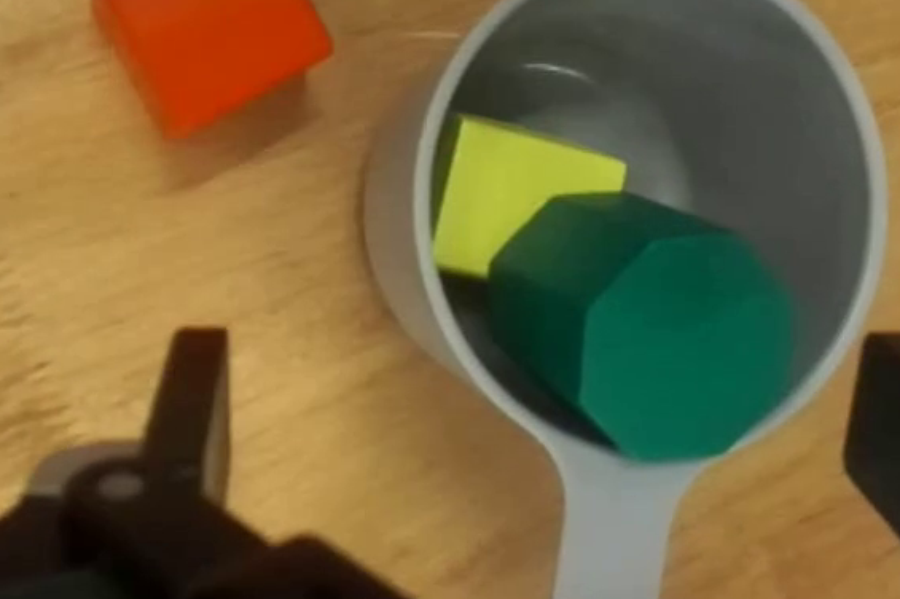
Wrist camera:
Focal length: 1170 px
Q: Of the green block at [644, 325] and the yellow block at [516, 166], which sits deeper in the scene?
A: That would be the yellow block.
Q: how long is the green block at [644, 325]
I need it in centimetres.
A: I'd guess 5.1 cm.
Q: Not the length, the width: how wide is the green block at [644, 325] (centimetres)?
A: 3.6 cm or so.
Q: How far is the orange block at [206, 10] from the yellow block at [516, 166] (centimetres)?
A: About 6.3 cm apart.
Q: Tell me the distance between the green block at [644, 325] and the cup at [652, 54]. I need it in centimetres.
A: Around 7.5 cm.
